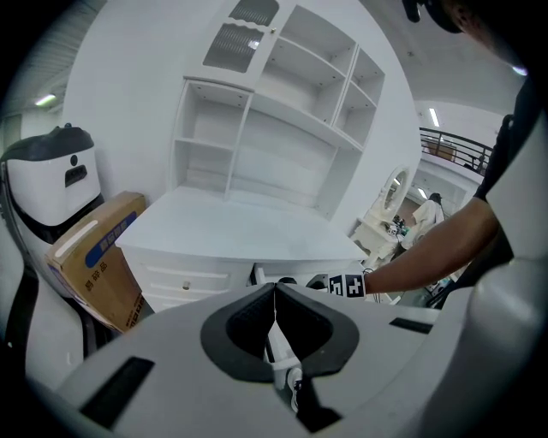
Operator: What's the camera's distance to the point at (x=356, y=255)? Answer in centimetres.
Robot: 56.0 cm
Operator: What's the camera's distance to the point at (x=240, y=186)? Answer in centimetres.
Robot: 81.2 cm
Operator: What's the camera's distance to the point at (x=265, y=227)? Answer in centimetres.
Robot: 52.4 cm
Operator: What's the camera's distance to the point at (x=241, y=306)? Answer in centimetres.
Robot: 6.5 cm
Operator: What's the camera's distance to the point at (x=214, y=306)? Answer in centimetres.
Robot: 6.3 cm
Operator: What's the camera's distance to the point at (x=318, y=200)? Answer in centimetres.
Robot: 100.4 cm
